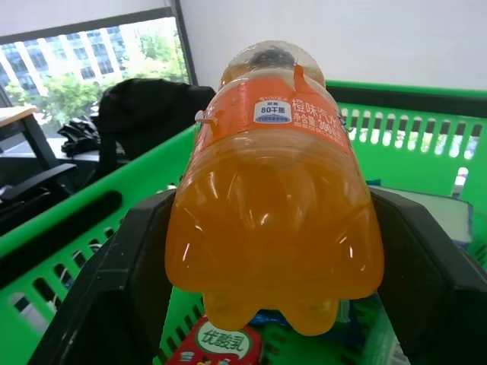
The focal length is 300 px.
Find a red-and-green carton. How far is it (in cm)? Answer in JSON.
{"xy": [217, 346], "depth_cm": 25.7}
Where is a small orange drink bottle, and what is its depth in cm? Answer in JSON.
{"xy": [274, 205], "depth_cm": 7.2}
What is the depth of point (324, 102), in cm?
10.6
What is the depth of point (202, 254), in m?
0.077
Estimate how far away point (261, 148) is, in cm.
8.0
